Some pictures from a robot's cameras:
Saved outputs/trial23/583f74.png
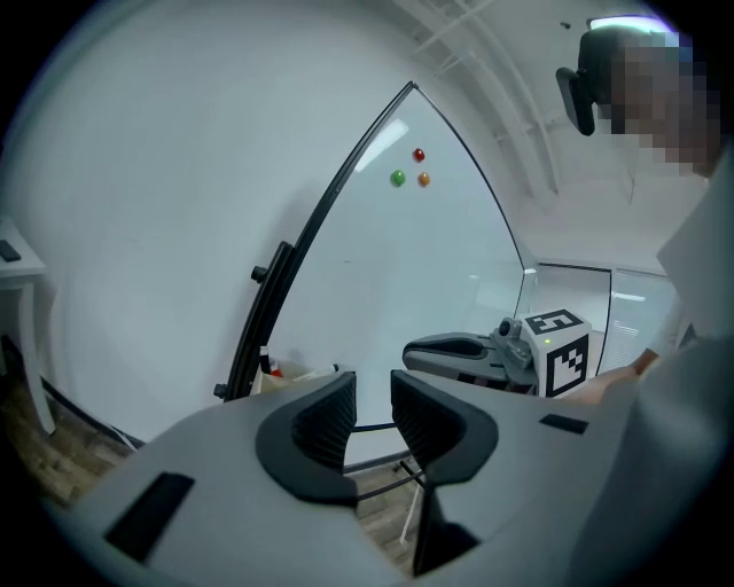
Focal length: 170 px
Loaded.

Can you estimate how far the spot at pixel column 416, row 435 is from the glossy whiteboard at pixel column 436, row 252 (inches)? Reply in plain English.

approx 15.3 inches

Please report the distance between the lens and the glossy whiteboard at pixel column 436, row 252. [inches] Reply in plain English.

Looks like 15.7 inches.

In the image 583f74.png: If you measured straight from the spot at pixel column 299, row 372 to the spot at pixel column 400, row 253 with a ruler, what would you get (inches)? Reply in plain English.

My estimate is 11.4 inches.

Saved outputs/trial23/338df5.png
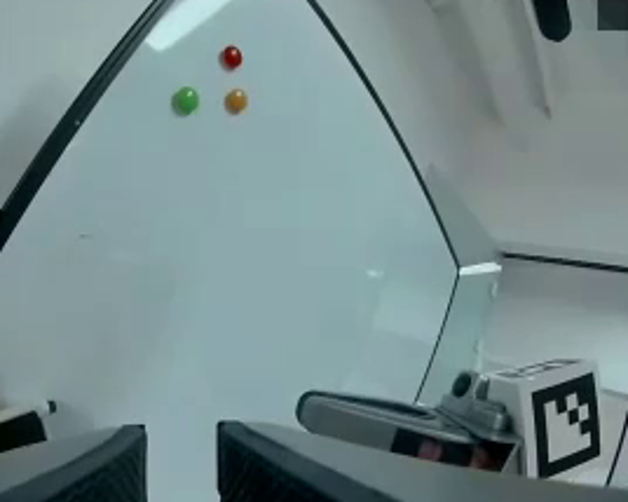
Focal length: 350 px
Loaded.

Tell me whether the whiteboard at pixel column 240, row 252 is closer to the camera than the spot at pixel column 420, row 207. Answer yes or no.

Yes.

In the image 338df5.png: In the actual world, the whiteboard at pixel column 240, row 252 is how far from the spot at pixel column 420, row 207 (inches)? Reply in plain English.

approx 24.5 inches

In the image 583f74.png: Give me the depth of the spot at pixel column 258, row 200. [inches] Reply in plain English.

Looks like 8.1 inches.

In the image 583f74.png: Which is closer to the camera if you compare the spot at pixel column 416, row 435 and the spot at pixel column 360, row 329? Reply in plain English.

The spot at pixel column 416, row 435.

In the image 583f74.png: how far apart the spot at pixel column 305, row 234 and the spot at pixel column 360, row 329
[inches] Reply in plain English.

approx 7.5 inches

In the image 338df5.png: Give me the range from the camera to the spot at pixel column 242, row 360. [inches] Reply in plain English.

Maybe 19.7 inches.

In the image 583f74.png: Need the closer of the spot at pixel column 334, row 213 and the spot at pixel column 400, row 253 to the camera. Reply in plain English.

The spot at pixel column 334, row 213 is closer to the camera.

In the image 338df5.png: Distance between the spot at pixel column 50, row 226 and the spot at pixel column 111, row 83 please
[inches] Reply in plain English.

Straight line: 6.6 inches.

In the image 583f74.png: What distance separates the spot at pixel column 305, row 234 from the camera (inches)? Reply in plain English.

I'd estimate 9.6 inches.

